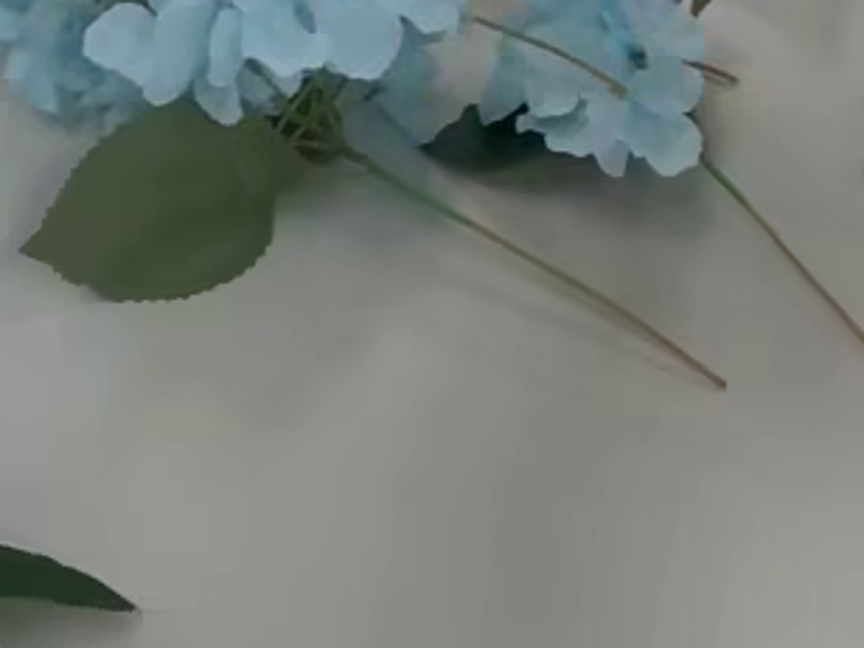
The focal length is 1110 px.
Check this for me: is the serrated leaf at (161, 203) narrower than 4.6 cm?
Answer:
nope
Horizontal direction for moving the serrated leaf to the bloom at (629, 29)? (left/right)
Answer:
right
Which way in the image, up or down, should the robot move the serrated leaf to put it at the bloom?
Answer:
up
